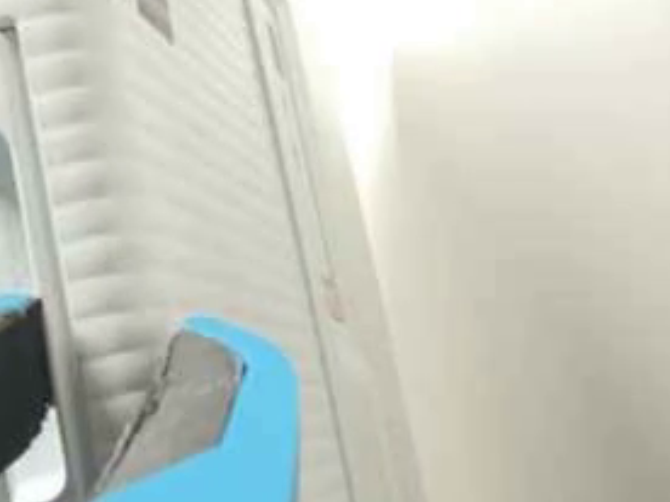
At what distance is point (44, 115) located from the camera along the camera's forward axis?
0.144 m

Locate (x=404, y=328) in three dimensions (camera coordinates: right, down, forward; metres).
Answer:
(0.028, 0.032, 0.432)

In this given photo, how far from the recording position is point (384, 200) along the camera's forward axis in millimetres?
442

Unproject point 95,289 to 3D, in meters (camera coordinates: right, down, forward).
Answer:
(-0.031, 0.005, 0.140)

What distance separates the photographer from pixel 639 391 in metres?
0.376

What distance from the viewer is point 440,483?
41.6 cm

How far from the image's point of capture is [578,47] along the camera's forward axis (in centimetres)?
39.9

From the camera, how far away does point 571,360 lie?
1.283 feet

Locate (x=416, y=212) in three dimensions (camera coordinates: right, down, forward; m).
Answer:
(0.034, -0.016, 0.433)

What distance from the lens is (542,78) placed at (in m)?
0.406

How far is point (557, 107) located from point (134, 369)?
29.4 centimetres

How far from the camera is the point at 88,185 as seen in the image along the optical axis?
143 millimetres

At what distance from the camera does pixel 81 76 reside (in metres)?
0.145

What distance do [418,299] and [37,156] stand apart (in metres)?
0.298
